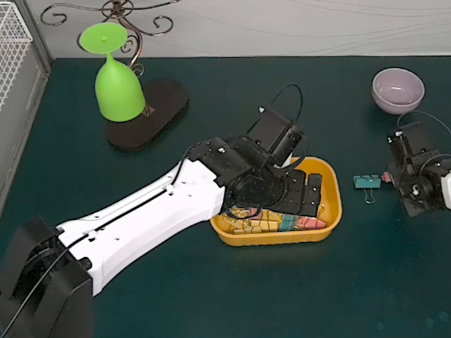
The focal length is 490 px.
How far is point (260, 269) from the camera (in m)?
0.909
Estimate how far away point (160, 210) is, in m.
0.525
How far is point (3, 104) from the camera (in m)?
0.734
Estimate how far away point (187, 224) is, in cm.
55.8
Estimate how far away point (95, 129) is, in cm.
109.3
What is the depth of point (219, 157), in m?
0.596
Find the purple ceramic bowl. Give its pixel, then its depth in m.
(397, 90), 1.147 m
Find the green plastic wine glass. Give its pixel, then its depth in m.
(121, 96), 0.870 m
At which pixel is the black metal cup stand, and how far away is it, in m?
(164, 100), 1.139 m
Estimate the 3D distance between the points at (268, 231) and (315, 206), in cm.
22.9
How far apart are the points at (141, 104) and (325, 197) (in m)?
0.402
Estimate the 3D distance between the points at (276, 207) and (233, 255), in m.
0.238
